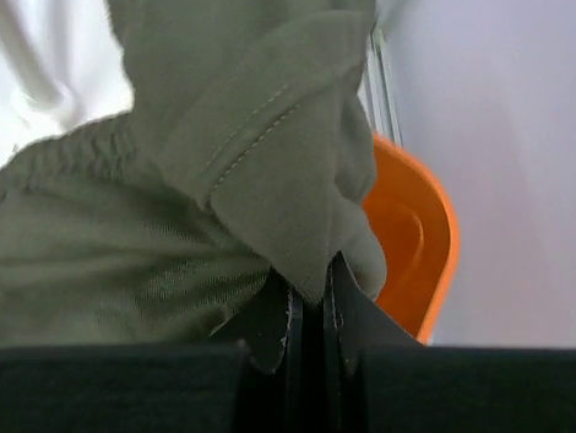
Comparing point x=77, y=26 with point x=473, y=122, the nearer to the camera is point x=473, y=122.
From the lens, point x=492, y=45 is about 445 mm away.
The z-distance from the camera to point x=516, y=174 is 409 mm.
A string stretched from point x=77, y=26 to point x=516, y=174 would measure 518 mm.
